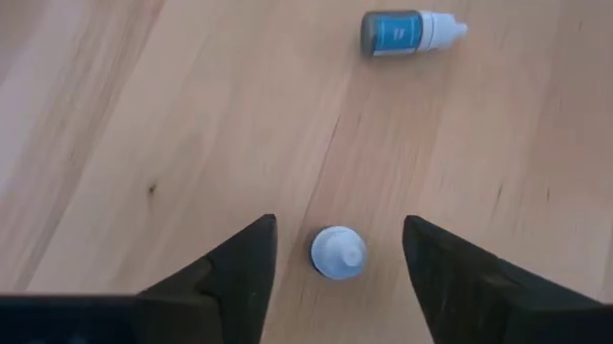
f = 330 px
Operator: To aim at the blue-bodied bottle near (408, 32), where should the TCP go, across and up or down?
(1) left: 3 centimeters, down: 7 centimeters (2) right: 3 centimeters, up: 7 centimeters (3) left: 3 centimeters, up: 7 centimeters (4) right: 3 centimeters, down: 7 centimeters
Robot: 2
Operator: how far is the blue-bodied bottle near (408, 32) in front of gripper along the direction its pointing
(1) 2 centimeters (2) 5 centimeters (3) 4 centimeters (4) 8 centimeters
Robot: 2
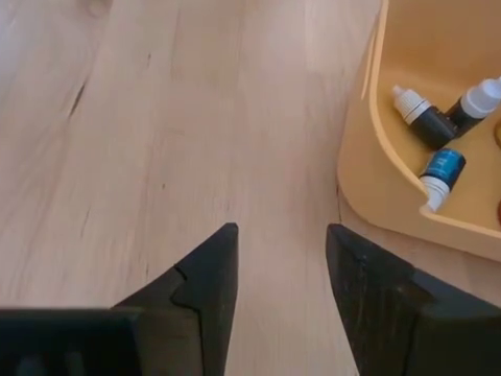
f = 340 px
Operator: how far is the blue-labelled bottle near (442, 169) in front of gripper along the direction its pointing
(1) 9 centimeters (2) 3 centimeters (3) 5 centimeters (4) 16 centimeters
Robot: 1
